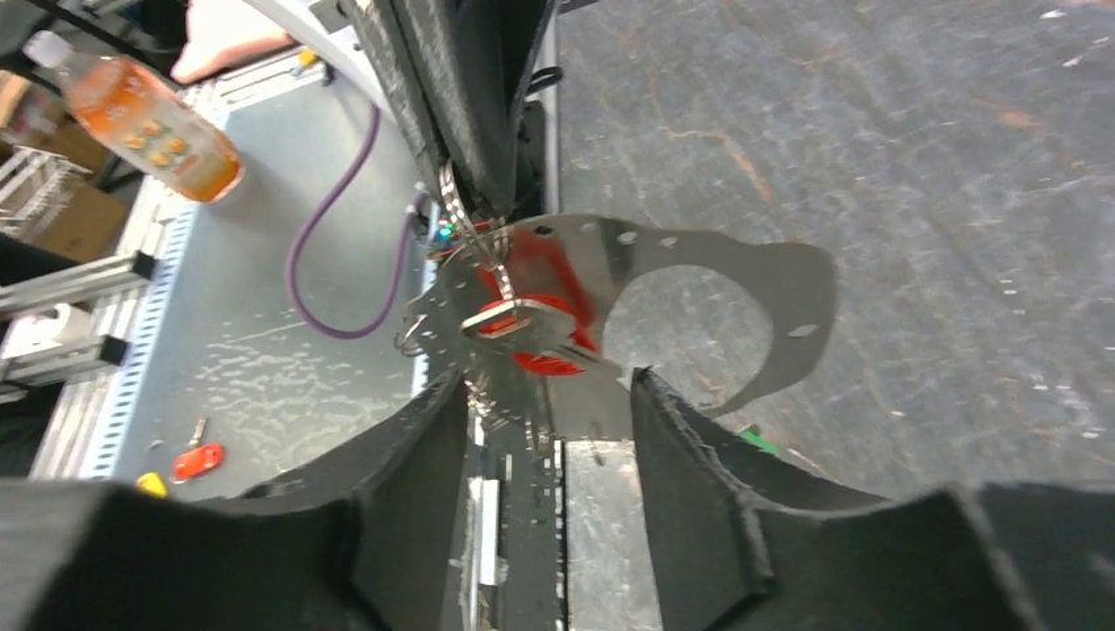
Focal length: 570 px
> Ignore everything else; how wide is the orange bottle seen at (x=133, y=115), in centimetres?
Edge to edge, the orange bottle seen at (x=133, y=115) spans 8.4 centimetres.
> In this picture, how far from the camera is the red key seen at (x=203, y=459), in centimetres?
Seen from the camera, the red key seen at (x=203, y=459) lies at a depth of 50.7 centimetres.
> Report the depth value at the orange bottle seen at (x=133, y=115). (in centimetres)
Relative to the camera, the orange bottle seen at (x=133, y=115) sits at a depth of 56.7 centimetres.
